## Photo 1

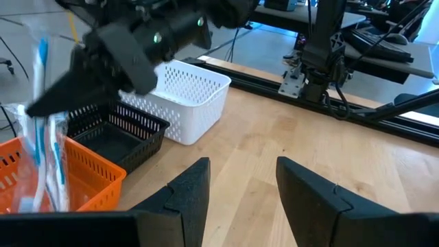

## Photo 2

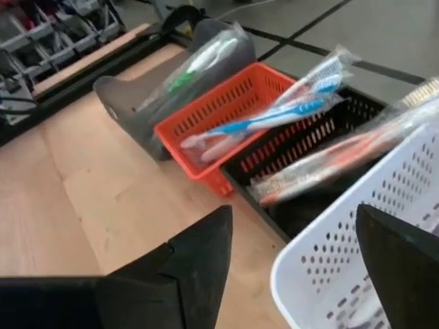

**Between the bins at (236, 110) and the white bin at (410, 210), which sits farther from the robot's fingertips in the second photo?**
the bins

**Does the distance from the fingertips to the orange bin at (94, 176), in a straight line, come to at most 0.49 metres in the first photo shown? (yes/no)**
yes

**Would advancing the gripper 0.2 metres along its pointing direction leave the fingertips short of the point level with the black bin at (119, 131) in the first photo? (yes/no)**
yes

